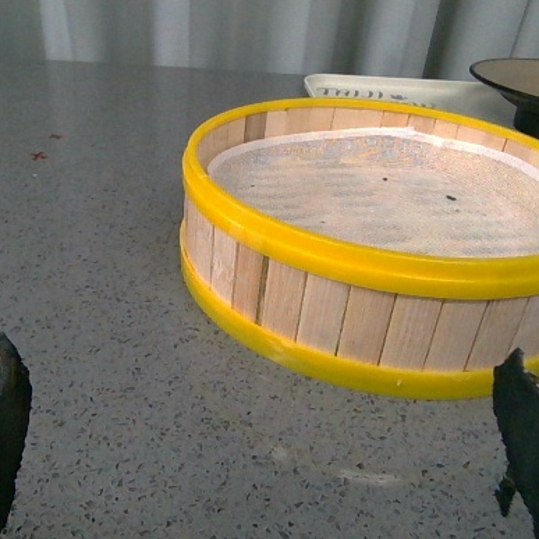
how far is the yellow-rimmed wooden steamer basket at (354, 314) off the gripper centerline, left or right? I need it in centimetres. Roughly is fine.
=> right by 5 centimetres
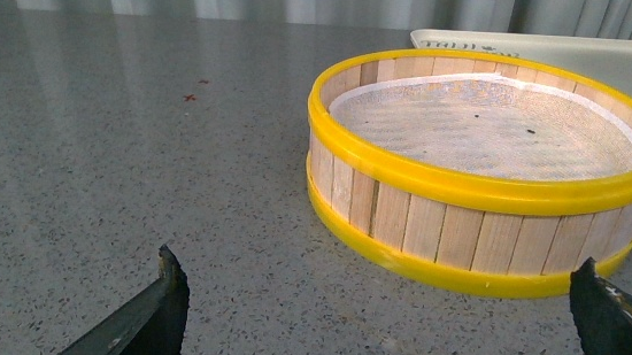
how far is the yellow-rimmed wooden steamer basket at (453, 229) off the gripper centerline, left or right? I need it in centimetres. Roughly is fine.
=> right by 5 centimetres
